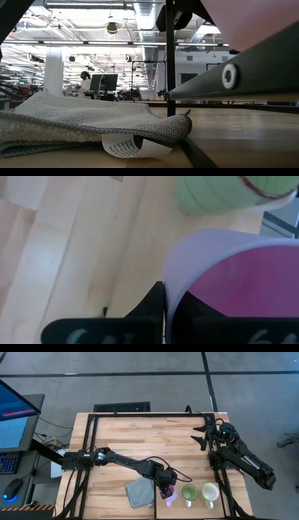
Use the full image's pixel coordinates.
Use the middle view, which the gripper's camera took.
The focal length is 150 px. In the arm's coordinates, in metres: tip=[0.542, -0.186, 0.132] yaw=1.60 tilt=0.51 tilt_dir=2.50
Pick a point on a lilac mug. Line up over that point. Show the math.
Lilac mug: at (205, 256)
Where the gripper would land: (138, 280)
Gap right in the picture ≈ 0.004 m
Gap up in the picture ≈ 0.020 m
Picture right, in the arm's axes = (cos(yaw), sin(yaw)) = (cos(1.60), sin(1.60)) = (-0.029, 1.000)
Picture up, in the arm's axes = (-sin(yaw), cos(yaw)) = (-1.000, -0.029)
Move = gap right * picture right + gap up * picture up = 0.004 * (-0.029, 1.000) + 0.020 * (-1.000, -0.029) = (-0.020, 0.003) m
New position = tip + move = (0.542, -0.186) + (-0.020, 0.003) = (0.522, -0.183) m
Distance to move = sqrt((-0.020)^2 + 0.003^2) = 0.02022 m
Lined up already (within 0.02 m)? 0.02022 >= 0.02, so no
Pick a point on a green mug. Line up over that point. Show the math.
Green mug: at (220, 194)
Where the gripper would land: (138, 280)
Gap right in the picture ≈ 0.050 m
Gap up in the picture ≈ 0.076 m
Picture right, in the arm's axes = (cos(yaw), sin(yaw)) = (cos(1.60), sin(1.60)) = (-0.029, 1.000)
Picture up, in the arm's axes = (-sin(yaw), cos(yaw)) = (-1.000, -0.029)
Move = gap right * picture right + gap up * picture up = 0.050 * (-0.029, 1.000) + 0.076 * (-1.000, -0.029) = (-0.077, 0.048) m
New position = tip + move = (0.542, -0.186) + (-0.077, 0.048) = (0.465, -0.138) m
Distance to move = sqrt((-0.077)^2 + 0.048^2) = 0.091 m
Lined up already (within 0.02 m)? 0.091 >= 0.02, so no
